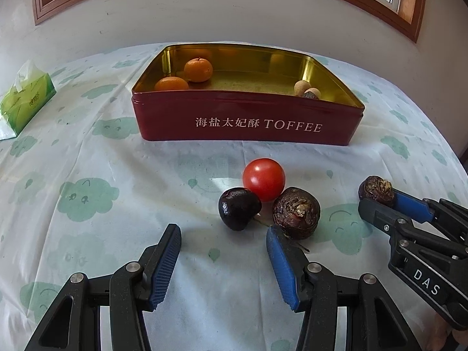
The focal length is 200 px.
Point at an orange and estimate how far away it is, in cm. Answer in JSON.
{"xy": [197, 69], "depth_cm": 24.4}
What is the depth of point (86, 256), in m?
0.107
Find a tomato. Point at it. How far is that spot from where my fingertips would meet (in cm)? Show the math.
Where the fingertips would meet: pixel (222, 228), depth: about 13.1 cm
Tomato: pixel (263, 176), depth: about 13.0 cm
Ahead = object depth - fingertip depth = 13.0 - 13.1 = -0.1 cm
Right of the fingertips: about 2.7 cm
Down from the fingertips: about -3.5 cm
Distance = sqrt(ahead^2 + right^2 + down^2) = sqrt((-0.1)^2 + 2.7^2 + (-3.5)^2) = 4.4 cm
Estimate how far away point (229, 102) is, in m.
0.155
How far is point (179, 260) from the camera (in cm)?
11.5
